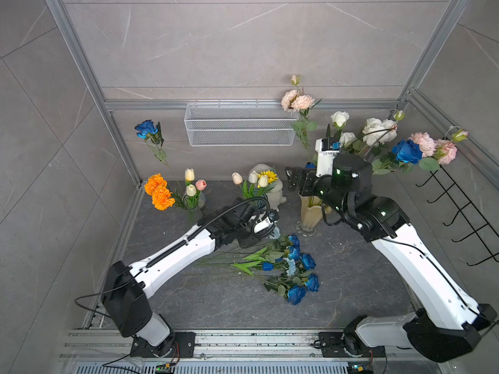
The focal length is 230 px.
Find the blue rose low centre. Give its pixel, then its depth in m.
(312, 283), 0.836 m
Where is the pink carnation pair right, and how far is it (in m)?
(445, 151), 0.664 m
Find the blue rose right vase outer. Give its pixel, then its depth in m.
(406, 150), 0.610 m
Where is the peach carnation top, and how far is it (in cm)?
(291, 100), 82.2 cm
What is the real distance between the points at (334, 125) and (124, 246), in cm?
96.6
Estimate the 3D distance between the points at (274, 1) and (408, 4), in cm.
41.2
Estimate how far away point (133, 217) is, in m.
1.105
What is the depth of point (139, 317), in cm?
44.4
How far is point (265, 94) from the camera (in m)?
0.922
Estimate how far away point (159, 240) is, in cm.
101.0
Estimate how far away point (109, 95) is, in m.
0.922
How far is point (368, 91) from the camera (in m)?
0.915
